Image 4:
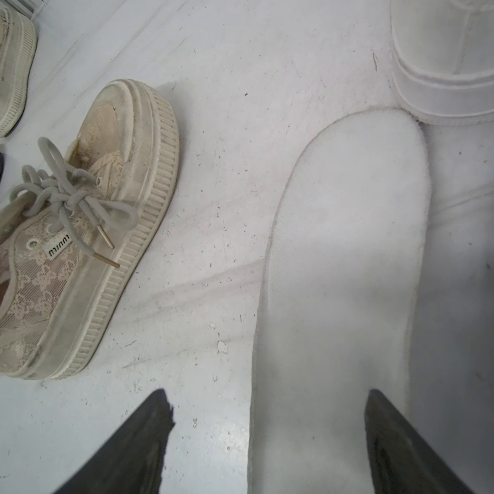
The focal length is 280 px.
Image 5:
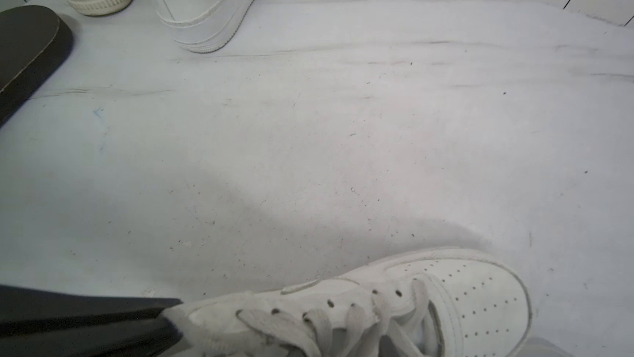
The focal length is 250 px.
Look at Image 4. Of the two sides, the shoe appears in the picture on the left.
